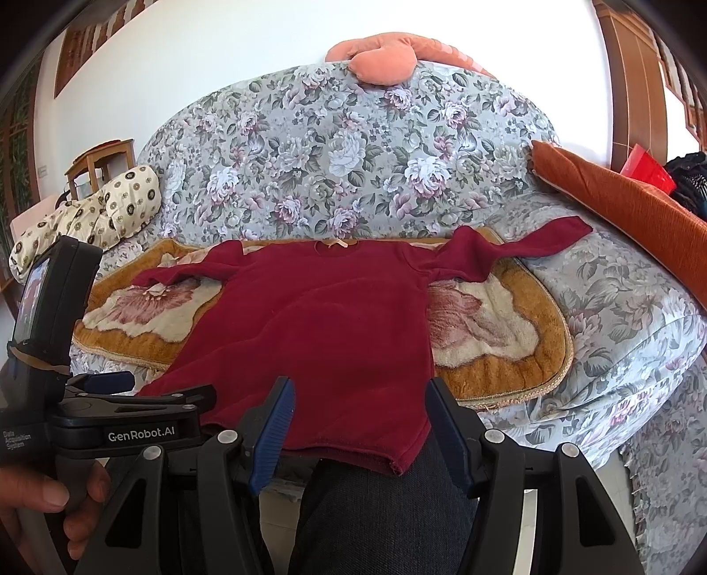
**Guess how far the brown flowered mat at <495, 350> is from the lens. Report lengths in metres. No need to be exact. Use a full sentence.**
Seen from the camera, the brown flowered mat at <495, 350> lies at a depth of 0.32 metres.

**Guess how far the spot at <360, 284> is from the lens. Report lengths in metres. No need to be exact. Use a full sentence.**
Seen from the camera, the spot at <360, 284> lies at a depth of 0.44 metres.

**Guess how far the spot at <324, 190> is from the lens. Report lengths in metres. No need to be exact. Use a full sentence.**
Seen from the camera, the spot at <324, 190> lies at a depth of 0.67 metres.

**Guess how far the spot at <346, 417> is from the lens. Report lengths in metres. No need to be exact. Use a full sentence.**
Seen from the camera, the spot at <346, 417> lies at a depth of 0.21 metres.

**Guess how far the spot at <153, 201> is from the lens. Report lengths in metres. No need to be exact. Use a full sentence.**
Seen from the camera, the spot at <153, 201> lies at a depth of 0.66 metres.

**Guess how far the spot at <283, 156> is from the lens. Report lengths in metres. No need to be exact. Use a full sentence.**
Seen from the camera, the spot at <283, 156> lies at a depth of 0.67 metres.

